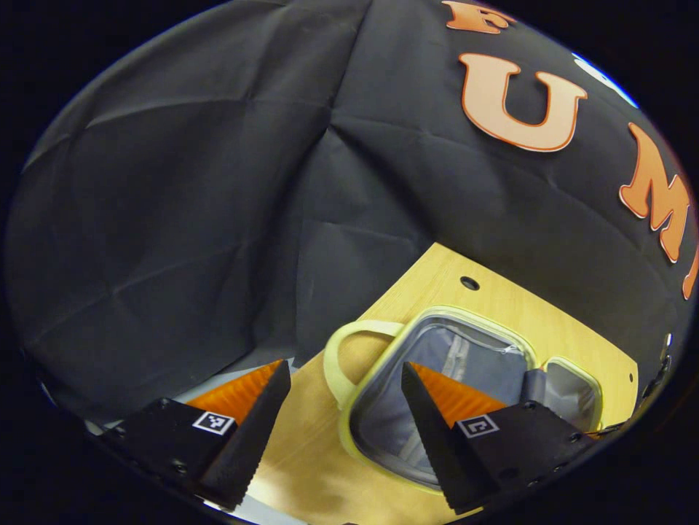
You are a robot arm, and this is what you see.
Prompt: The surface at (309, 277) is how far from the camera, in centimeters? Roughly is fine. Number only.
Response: 77

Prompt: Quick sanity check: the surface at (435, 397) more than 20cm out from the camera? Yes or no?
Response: No

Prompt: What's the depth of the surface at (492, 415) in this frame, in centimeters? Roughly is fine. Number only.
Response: 6

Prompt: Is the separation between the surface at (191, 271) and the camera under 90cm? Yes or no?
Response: Yes

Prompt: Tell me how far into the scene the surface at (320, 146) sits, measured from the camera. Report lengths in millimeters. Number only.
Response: 587

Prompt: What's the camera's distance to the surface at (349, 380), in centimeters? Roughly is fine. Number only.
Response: 25

